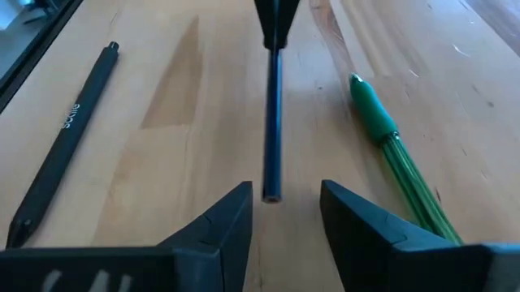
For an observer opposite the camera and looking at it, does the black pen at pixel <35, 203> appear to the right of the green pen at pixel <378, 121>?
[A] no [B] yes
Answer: B
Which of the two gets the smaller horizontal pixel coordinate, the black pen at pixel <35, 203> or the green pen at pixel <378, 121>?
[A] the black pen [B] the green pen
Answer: A
